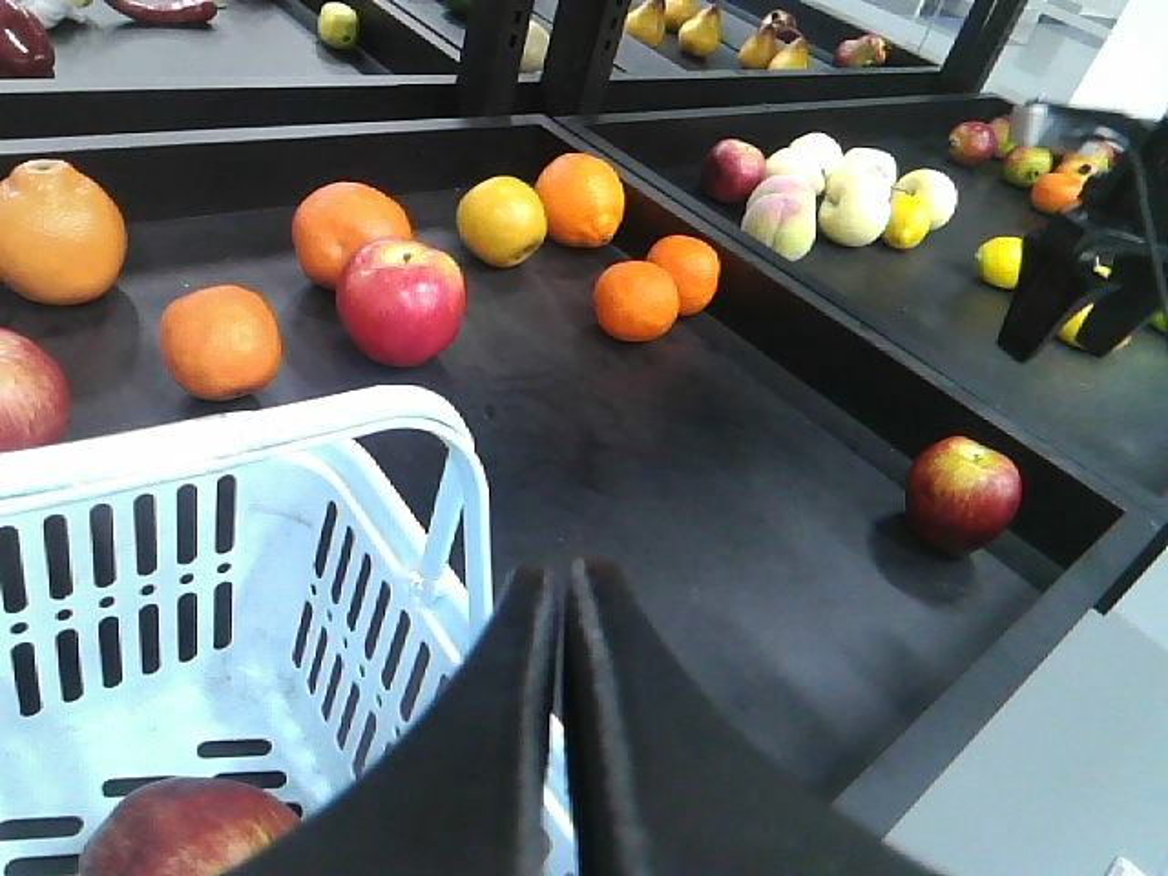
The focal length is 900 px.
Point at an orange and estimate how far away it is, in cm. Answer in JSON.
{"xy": [221, 329], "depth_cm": 57.5}
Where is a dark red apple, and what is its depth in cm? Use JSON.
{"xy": [179, 825], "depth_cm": 33.3}
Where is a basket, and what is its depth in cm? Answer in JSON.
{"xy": [229, 603], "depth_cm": 43.7}
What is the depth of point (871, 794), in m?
0.416
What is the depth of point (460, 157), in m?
0.953
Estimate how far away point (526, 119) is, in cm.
100.0
